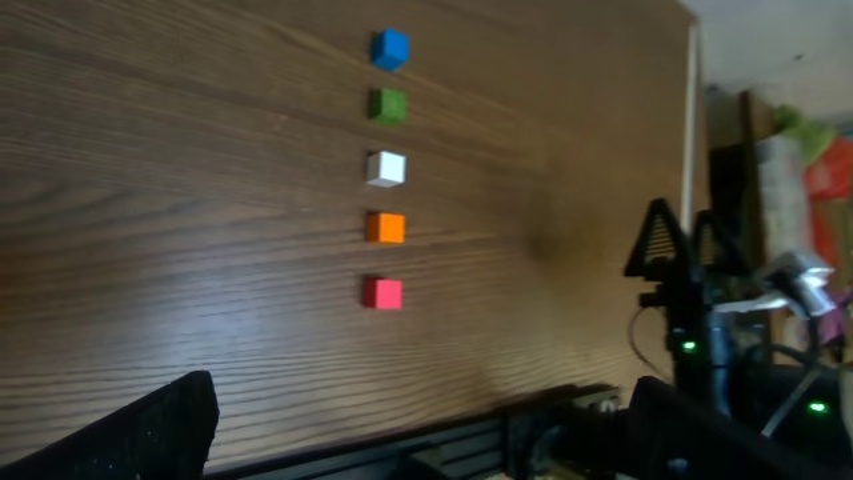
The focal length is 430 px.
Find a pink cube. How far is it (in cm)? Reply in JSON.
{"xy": [383, 288], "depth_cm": 39.9}
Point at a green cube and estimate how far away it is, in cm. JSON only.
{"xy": [387, 99], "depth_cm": 41.5}
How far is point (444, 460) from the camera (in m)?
0.432
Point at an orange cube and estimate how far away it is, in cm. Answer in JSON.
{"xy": [387, 224], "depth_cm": 40.6}
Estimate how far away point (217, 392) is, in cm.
32.5
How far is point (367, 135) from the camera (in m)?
0.420
